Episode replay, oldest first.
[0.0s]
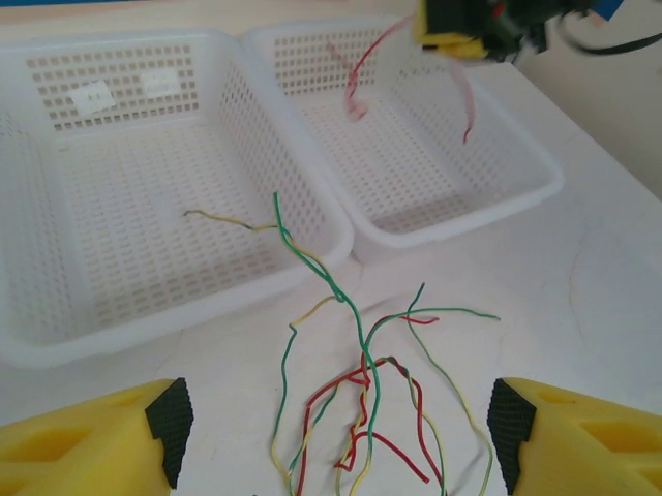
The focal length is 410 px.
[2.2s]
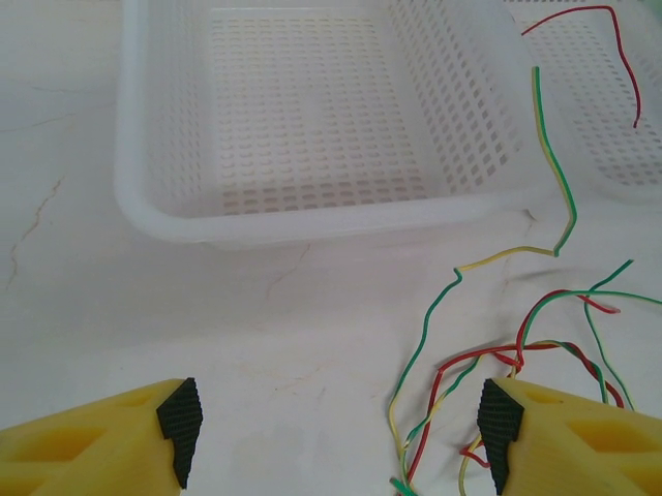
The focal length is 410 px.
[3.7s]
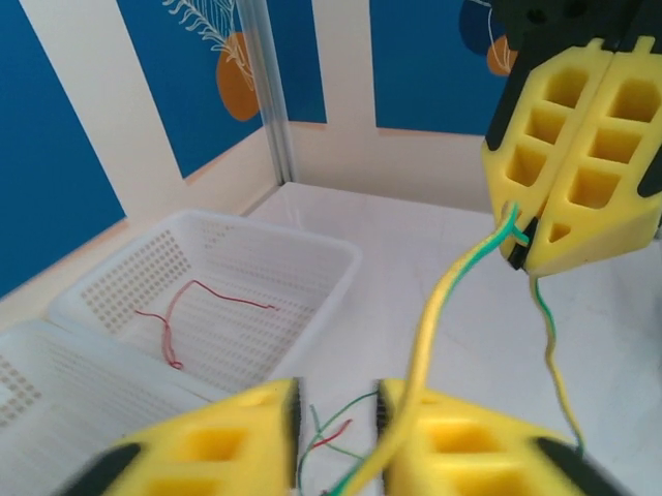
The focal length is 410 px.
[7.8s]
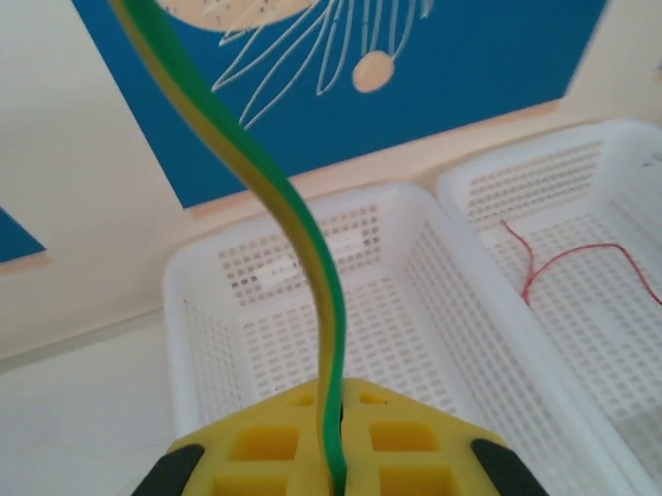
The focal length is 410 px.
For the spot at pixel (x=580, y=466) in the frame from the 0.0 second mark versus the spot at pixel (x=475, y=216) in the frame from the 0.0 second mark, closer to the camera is the spot at pixel (x=580, y=466) in the frame from the 0.0 second mark.
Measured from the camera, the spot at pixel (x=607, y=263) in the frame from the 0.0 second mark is 52.5 centimeters away.
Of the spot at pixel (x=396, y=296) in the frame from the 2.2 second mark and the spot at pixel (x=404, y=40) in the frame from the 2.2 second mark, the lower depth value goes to the spot at pixel (x=396, y=296) in the frame from the 2.2 second mark.
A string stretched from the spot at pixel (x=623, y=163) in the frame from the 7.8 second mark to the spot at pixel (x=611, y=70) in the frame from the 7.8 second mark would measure 10.2 centimeters.
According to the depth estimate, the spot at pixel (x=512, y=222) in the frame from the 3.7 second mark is 12.1 centimeters from the camera.
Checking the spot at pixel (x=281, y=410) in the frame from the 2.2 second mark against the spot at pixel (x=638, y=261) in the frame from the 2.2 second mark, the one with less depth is the spot at pixel (x=281, y=410) in the frame from the 2.2 second mark.
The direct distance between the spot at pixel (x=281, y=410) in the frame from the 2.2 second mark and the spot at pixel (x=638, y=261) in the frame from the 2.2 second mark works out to 32.6 centimeters.
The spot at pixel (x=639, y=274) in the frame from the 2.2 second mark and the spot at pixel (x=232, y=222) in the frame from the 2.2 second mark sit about 34.7 centimeters from each other.
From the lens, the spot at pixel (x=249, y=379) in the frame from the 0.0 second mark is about 36.2 centimeters away.
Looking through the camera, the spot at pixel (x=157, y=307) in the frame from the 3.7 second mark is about 62.6 centimeters away.
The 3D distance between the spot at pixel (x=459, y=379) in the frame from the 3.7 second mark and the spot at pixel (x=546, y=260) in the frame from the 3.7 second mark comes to 39.8 centimeters.
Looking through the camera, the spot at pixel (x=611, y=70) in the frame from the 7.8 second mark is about 42.6 centimeters away.
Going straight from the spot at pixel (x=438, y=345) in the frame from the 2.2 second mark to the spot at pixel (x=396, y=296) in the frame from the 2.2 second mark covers 4.7 centimeters.
